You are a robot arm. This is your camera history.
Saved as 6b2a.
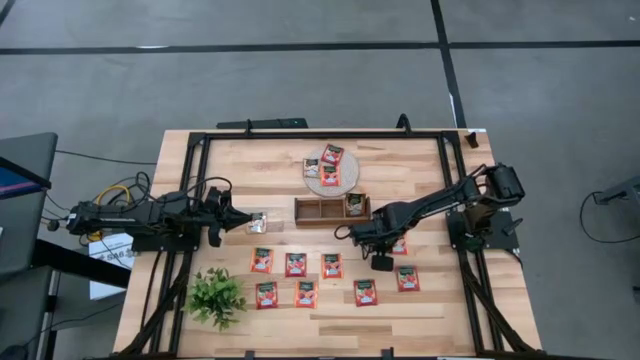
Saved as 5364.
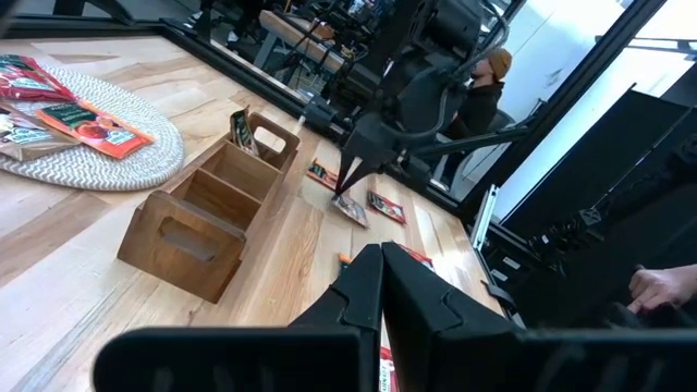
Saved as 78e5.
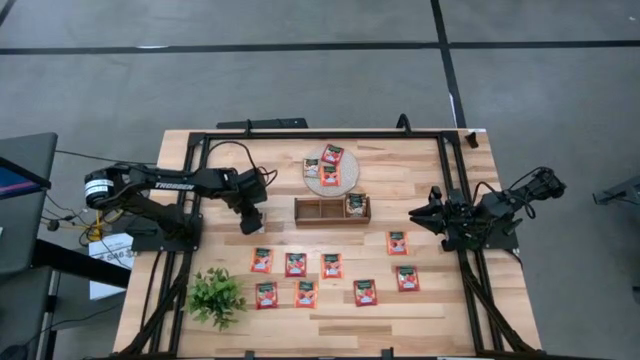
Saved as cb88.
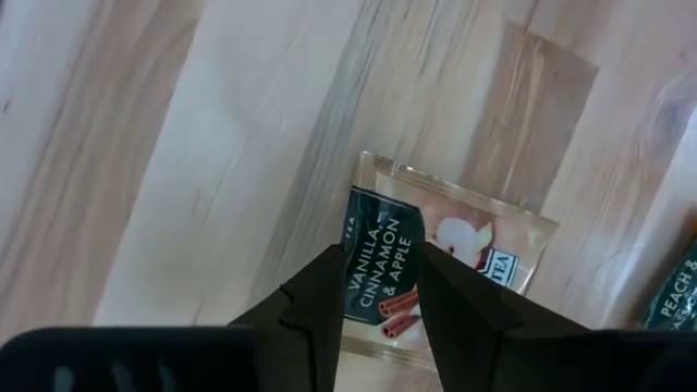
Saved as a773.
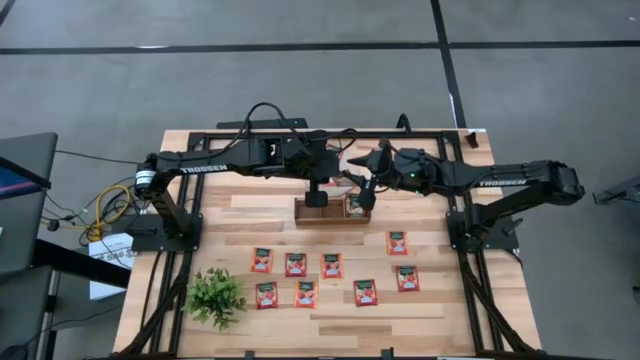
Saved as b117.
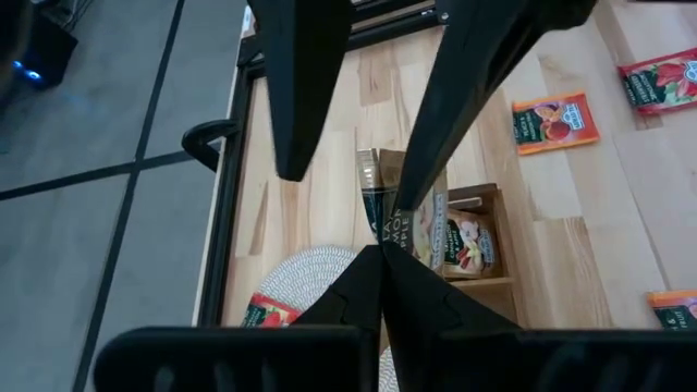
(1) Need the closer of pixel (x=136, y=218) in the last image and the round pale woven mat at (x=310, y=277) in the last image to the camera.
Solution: the round pale woven mat at (x=310, y=277) in the last image
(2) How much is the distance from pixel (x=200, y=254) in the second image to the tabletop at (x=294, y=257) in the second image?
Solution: 0.130 m
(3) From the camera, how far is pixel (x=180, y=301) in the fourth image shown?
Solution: 0.114 m
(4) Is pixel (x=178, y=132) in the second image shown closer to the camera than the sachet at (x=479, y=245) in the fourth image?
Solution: no
